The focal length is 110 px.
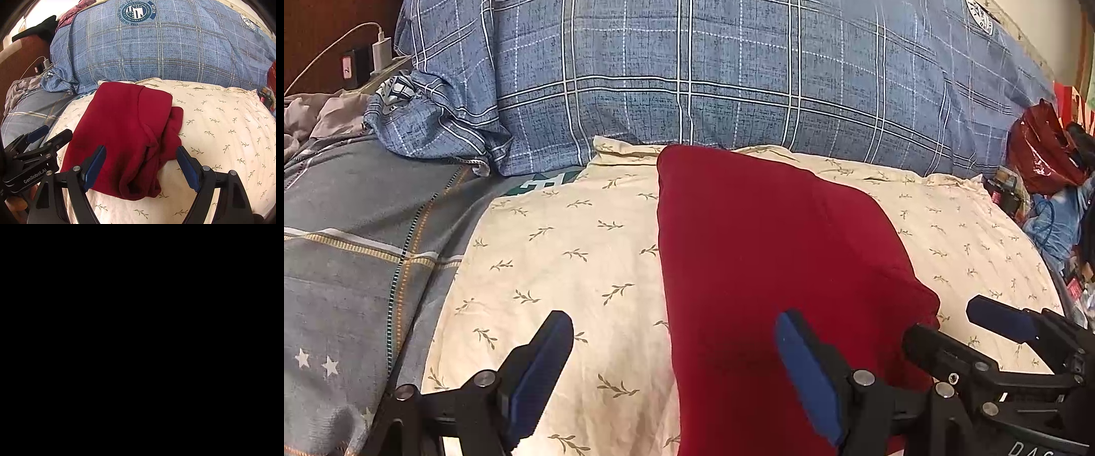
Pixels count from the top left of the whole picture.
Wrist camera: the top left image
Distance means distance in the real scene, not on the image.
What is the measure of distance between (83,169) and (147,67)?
1.239 feet

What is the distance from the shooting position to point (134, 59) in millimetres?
365

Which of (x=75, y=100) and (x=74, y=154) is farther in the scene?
(x=75, y=100)

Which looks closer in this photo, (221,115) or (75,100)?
(221,115)

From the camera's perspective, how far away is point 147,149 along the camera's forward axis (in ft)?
0.452

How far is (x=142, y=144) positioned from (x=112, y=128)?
2.61 inches

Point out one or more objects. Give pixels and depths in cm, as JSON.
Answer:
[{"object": "cream leaf-print cover", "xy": [224, 129], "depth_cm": 18.3}]

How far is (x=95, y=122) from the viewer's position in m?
0.196

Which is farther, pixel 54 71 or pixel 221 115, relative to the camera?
pixel 54 71

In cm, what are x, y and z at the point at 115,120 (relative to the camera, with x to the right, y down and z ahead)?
(-4.1, 1.5, 19.2)

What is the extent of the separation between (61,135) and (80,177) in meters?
0.083

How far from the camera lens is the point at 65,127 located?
272 millimetres

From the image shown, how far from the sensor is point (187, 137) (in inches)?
7.66

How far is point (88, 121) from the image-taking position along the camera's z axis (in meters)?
0.199

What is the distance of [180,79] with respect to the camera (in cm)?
37.6

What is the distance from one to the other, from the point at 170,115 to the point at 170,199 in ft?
0.533

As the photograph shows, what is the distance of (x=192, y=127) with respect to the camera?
210 millimetres

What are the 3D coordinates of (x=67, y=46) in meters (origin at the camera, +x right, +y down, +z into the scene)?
(-0.338, -0.319, 0.352)
